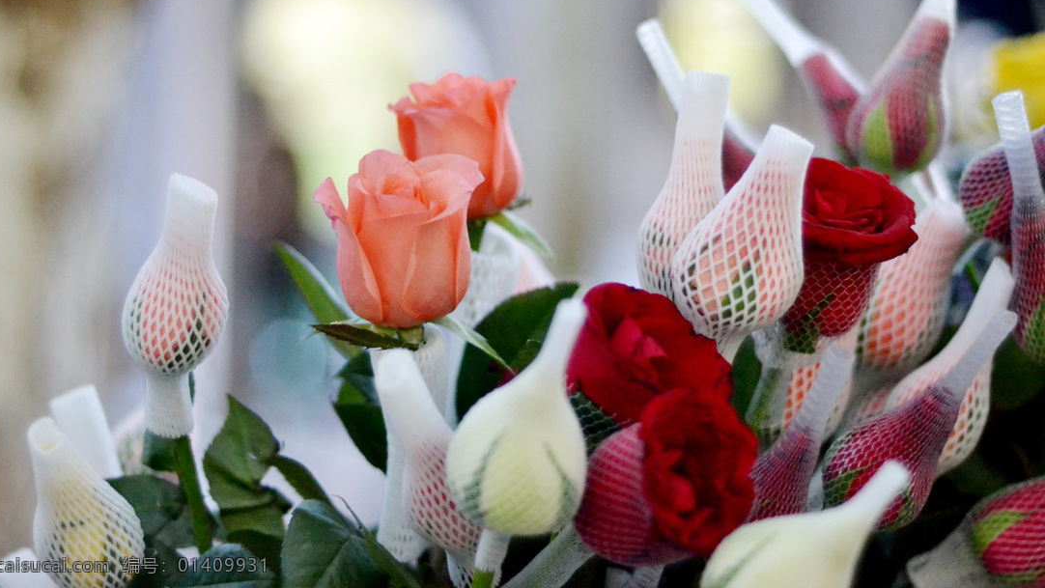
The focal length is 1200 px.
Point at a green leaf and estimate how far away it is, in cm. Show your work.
Location: (508, 339)
Edge pixels: (456, 404), (558, 282)
Apparent size = √((558 - 456)² + (404 - 282)²) = 159 px
Physical size ≈ 6.6 cm
Distance from the camera = focal length × physical size / apparent size = 1200 × 6.6 / 159 = 49.8 cm
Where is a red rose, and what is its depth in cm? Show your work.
Location: (843, 246)
Edge pixels: (808, 350), (869, 170)
Apparent size = √((869 - 808)² + (350 - 170)²) = 190 px
Physical size ≈ 6.7 cm
Distance from the camera = focal length × physical size / apparent size = 1200 × 6.7 / 190 = 42.3 cm
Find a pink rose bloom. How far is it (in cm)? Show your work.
Location: (403, 236)
Edge pixels: (394, 326), (409, 162)
Apparent size = √((409 - 394)² + (326 - 162)²) = 165 px
Physical size ≈ 5.7 cm
Distance from the camera = focal length × physical size / apparent size = 1200 × 5.7 / 165 = 41.5 cm
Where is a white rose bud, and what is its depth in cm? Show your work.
Location: (524, 443)
Edge pixels: (494, 531), (571, 299)
Apparent size = √((571 - 494)² + (531 - 299)²) = 244 px
Physical size ≈ 7.3 cm
Distance from the camera = focal length × physical size / apparent size = 1200 × 7.3 / 244 = 35.9 cm
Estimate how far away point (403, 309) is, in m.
0.422
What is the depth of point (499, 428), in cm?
35.6
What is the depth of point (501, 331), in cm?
49.6
